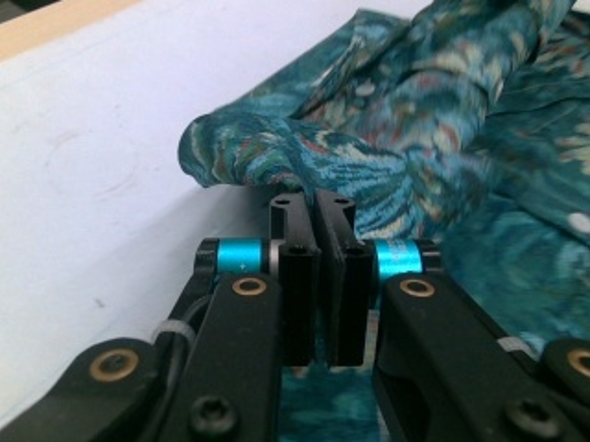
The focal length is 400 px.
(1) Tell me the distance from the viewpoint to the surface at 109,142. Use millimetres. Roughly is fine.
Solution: Roughly 230 millimetres
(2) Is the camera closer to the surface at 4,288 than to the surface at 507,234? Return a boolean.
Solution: True
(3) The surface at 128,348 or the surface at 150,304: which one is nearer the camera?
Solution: The surface at 128,348
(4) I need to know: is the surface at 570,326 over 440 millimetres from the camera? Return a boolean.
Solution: False
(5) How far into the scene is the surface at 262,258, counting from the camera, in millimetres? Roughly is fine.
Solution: Roughly 88 millimetres
